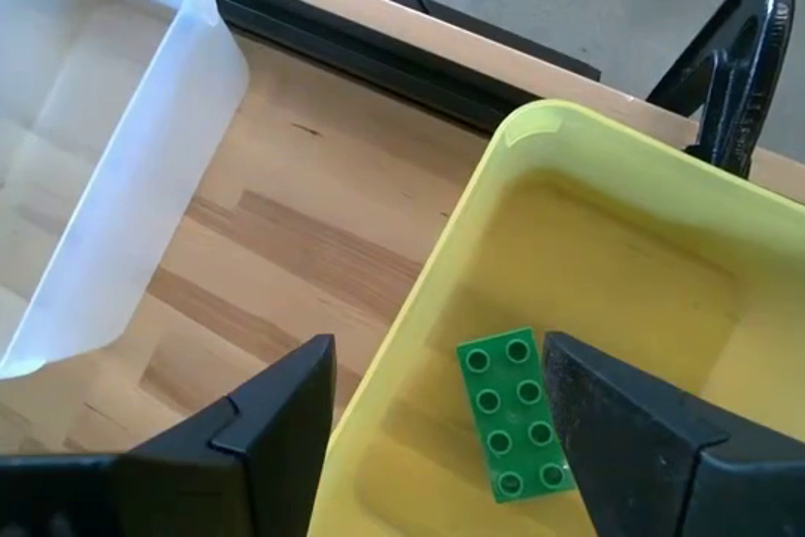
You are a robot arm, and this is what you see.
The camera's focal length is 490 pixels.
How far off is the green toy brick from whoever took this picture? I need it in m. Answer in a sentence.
As far as I can tell, the green toy brick is 0.177 meters from the camera.
